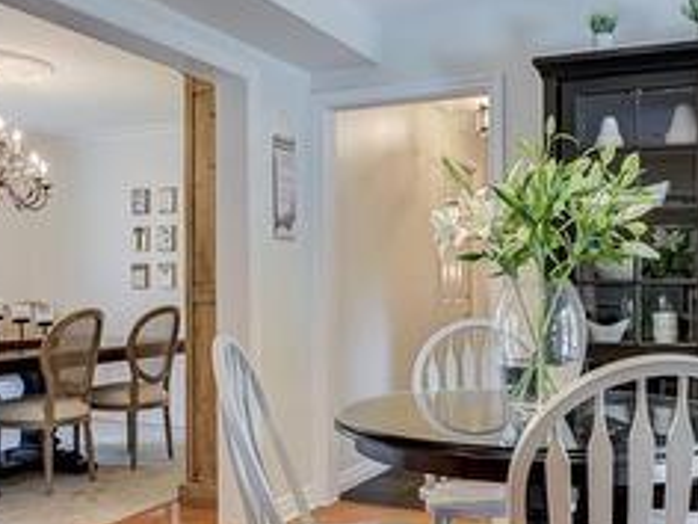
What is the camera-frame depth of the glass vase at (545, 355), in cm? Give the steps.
Edge pixels: (503, 278), (528, 418)
Actual size parallel to the image plane: about 36.7 cm
Size in the image = sqrt((528 - 503)^2 + (418 - 278)^2) = 142 px
Focal length: about 820 px
Distance from the camera = focal length * actual size / size in the image = 820 * 36.7 / 142 = 211.9 cm
